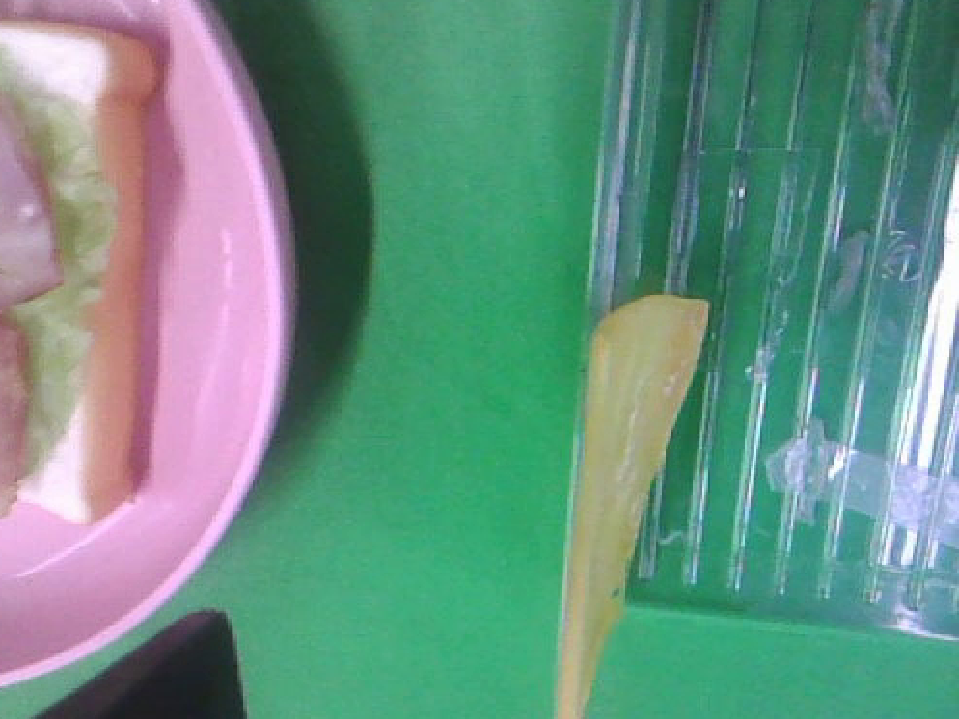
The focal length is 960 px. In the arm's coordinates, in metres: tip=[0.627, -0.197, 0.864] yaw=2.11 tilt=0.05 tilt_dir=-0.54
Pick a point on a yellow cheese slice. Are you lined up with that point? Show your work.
Yellow cheese slice: at (616, 467)
Where the gripper would land: (597, 465)
Offset right in the picture: about 0.003 m
Offset up in the picture: about -0.004 m
Picture right, in the arm's axes = (cos(yaw), sin(yaw)) = (cos(2.11), sin(2.11)) = (-0.513, 0.858)
Picture up, in the arm's axes = (-sin(yaw), cos(yaw)) = (-0.858, -0.513)
Move = offset right * picture right + offset up * picture up = 0.003 * (-0.513, 0.858) + (-0.004) * (-0.858, -0.513) = (0.002, 0.005) m
New position = tip + move = (0.627, -0.197) + (0.002, 0.005) = (0.629, -0.192) m
Distance to move = sqrt(0.002^2 + 0.005^2) = 0.005 m
Lined up (within 0.02 m)? 0.005 < 0.02, so yes
